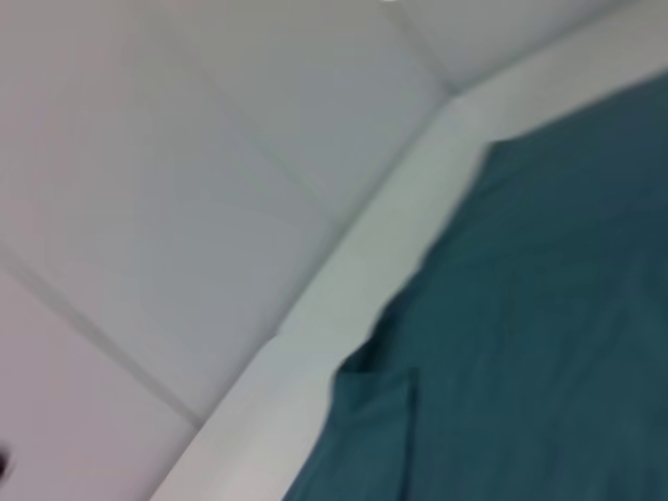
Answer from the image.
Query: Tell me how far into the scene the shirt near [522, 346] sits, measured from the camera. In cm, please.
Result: I'd estimate 48.2 centimeters.
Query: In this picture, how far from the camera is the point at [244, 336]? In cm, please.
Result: Somewhere near 94.5 centimeters.
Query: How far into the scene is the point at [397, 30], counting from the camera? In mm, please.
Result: The camera is 1164 millimeters from the point at [397, 30].
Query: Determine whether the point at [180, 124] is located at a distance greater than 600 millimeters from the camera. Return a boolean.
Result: True
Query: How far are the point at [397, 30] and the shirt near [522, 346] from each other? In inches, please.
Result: Roughly 32.8 inches in a straight line.
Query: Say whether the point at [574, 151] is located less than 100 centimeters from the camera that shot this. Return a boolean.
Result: True
